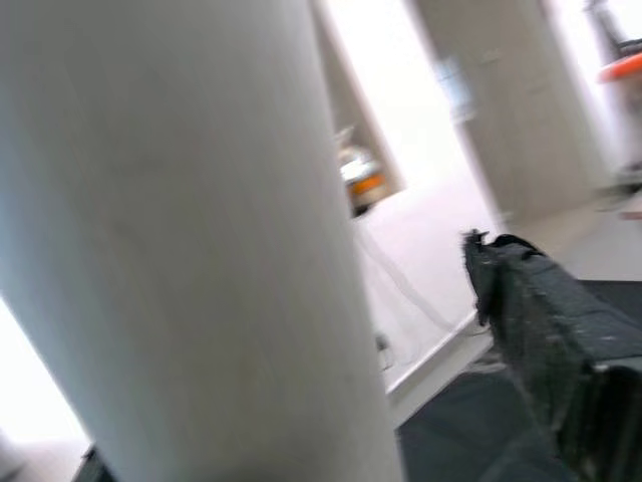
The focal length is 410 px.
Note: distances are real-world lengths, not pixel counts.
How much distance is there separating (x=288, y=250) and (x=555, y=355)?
4.7 cm

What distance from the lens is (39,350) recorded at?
0.062 meters

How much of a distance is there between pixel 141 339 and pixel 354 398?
0.108ft

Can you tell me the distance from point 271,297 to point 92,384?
1.21 inches

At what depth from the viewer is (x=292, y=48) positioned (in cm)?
5.0

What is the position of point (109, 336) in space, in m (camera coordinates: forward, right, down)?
(0.055, -0.029, 0.014)

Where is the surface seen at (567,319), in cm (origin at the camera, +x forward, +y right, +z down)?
(6.4, 3.9, 1.4)

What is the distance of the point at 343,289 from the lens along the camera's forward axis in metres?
0.062

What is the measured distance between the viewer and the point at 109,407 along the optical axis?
0.196 ft

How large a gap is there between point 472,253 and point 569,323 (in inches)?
1.26

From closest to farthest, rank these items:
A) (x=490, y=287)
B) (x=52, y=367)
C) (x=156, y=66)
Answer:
(x=156, y=66), (x=52, y=367), (x=490, y=287)

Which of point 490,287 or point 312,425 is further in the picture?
point 490,287

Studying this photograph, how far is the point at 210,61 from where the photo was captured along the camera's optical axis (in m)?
0.045

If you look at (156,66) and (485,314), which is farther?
(485,314)

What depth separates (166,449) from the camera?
6.1 cm

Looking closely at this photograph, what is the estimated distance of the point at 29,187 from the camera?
0.155 feet

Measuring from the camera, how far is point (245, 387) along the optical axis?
56 millimetres

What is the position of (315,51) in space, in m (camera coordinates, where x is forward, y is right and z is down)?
(0.058, -0.001, -0.026)

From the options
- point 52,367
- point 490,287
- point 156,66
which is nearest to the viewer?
point 156,66

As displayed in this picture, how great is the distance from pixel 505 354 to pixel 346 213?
4.6 centimetres

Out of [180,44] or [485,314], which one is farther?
[485,314]

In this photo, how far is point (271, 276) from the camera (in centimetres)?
5.2
